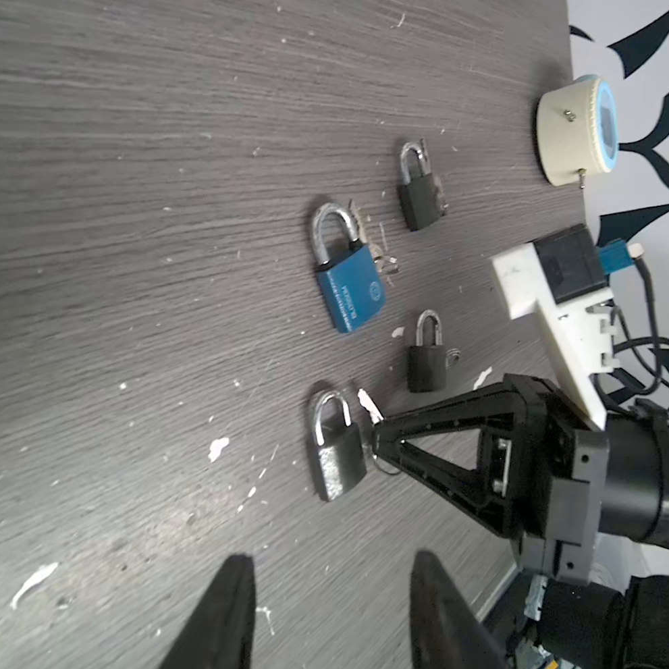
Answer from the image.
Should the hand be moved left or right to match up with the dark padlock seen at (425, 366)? Right, as far as I can tell.
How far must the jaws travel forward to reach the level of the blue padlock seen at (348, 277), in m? Close to 0.164 metres.
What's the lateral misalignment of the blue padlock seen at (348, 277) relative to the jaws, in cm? About 1.5 centimetres right.
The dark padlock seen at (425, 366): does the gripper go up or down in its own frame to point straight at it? Move down.
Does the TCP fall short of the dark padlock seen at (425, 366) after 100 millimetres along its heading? Yes.
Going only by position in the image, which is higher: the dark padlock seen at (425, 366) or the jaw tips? In the image, the dark padlock seen at (425, 366) appears higher than the jaw tips.
